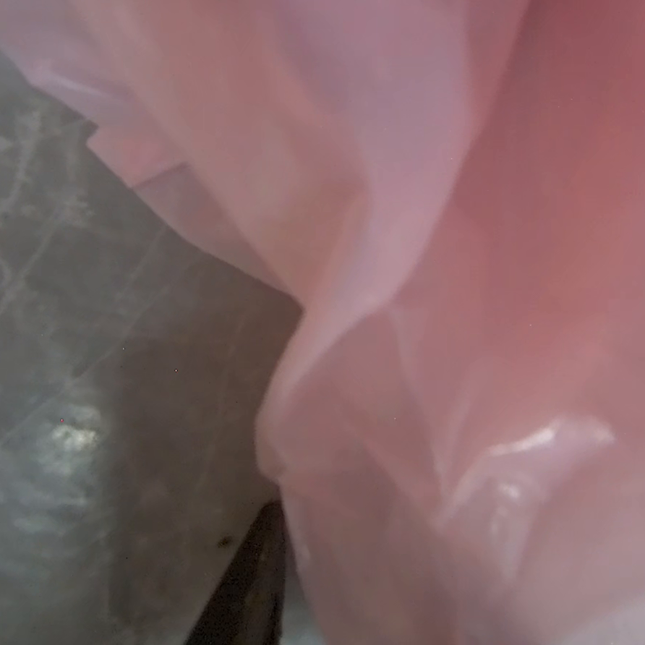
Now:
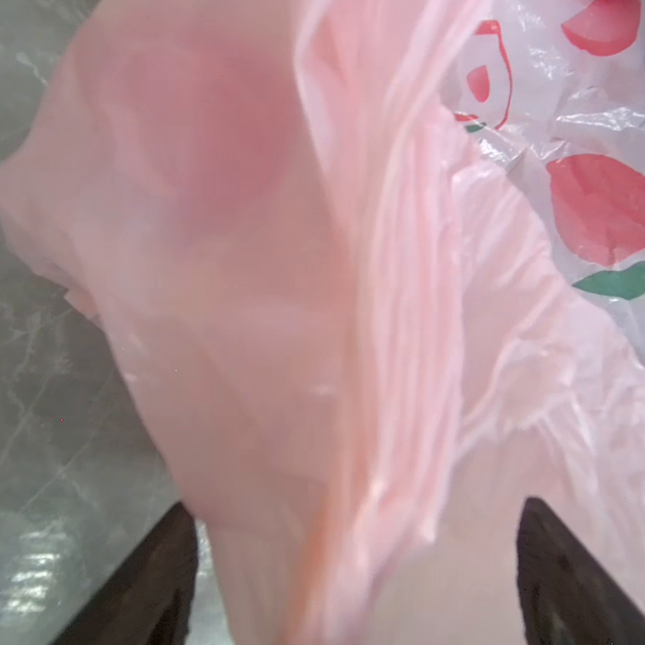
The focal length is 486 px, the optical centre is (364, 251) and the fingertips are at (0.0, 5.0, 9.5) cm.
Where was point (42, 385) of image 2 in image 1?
[41, 241]
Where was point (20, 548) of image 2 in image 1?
[2, 494]
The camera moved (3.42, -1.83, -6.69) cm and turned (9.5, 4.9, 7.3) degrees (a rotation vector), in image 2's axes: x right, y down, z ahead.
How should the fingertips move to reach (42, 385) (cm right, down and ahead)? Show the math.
In image 1: (41, 241)
Lens distortion: small
Corrected for the turn = (41, 241) rotated by (-9.5, -4.9, -7.3) degrees = (-23, 372)
Parallax in x = -23 - 42 = -65 px
Pixels from centre = -23 - 364 = -387 px
Depth = (focal length × move right - pixels from centre × move ahead) / parallax = (486 × 3.42 - (-387) × (-6.69)) / (-65) = (1662.12 - 2589.03) / (-65) = -926.91 / (-65) = 14.3 cm
Right of the camera ≈ -9.5 cm
Down from the camera ≈ 3.7 cm
From the fingertips = (right, down, depth) - fingertips = (-9.5, 3.7, 14.3) - (0.0, 5.0, 9.5) = (-9.5, -1.3, 4.8) cm
Between the fingers? no
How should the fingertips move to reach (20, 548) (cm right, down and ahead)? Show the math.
In image 1: (2, 494)
Lens distortion: small
Corrected for the turn = (2, 494) rotated by (-9.5, -4.9, -7.3) degrees = (-70, 688)
Parallax in y = 688 - 548 = 140 px
Pixels from centre = 688 - 251 = 437 px
Depth = (focal length × move down - pixels from centre × move ahead) / parallax = (486 × (-1.83) - 437 × (-6.69)) / 140 = (-889.38 - (-2923.53)) / 140 = 2034.15 / 140 = 14.5 cm
Right of the camera ≈ -10.3 cm
Down from the camera ≈ 8.3 cm
From the fingertips = (right, down, depth) - fingertips = (-10.3, 8.3, 14.5) - (0.0, 5.0, 9.5) = (-10.3, 3.3, 5.0) cm
Between the fingers? no
